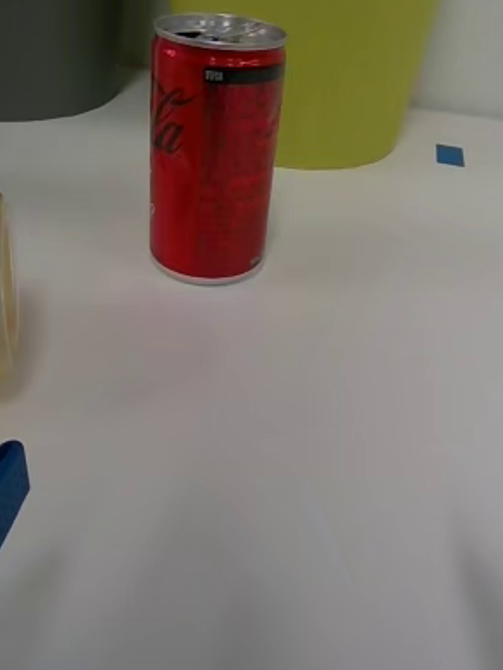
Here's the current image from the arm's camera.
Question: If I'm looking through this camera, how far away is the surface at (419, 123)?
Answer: Roughly 502 millimetres.

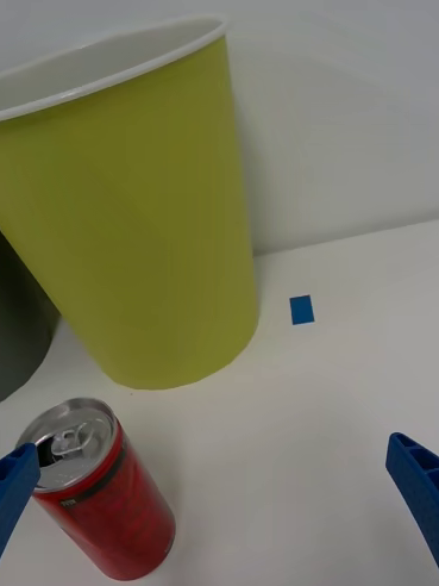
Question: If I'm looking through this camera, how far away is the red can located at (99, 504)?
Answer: Roughly 210 millimetres.

